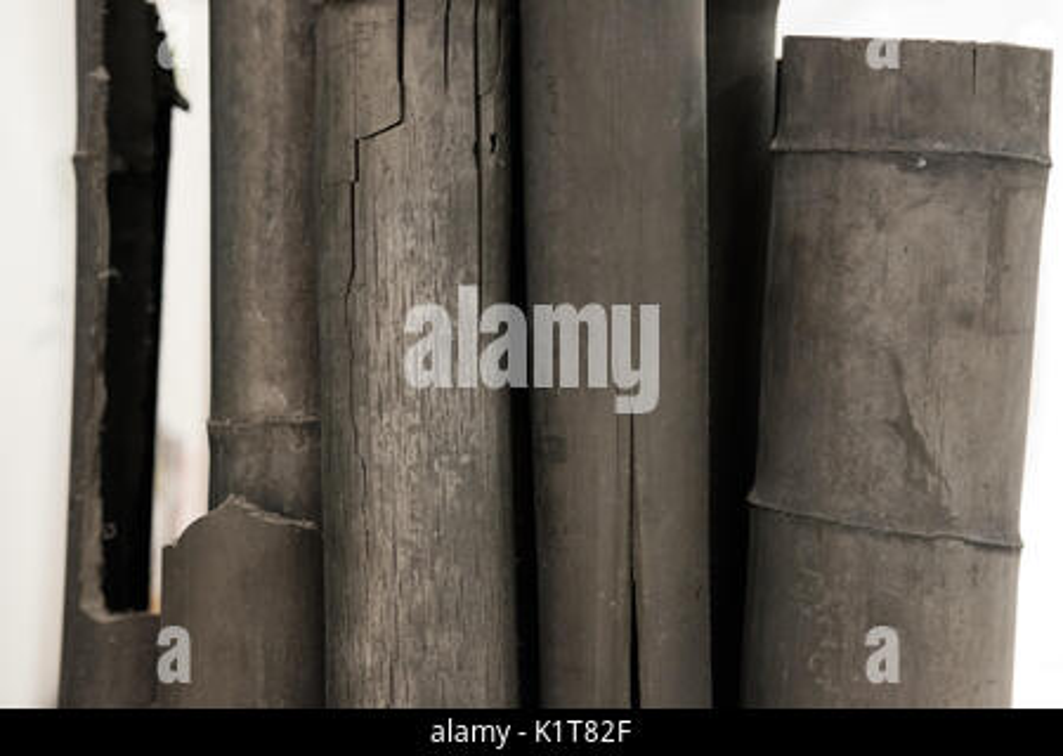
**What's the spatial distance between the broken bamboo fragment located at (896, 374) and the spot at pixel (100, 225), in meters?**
0.252

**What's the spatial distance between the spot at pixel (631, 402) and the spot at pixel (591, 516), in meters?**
0.034

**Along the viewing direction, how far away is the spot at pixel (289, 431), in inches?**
21.4

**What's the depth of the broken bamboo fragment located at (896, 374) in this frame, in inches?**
20.2

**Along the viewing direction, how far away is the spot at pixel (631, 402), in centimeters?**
51.3

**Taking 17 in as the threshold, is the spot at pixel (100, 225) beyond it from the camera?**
Yes

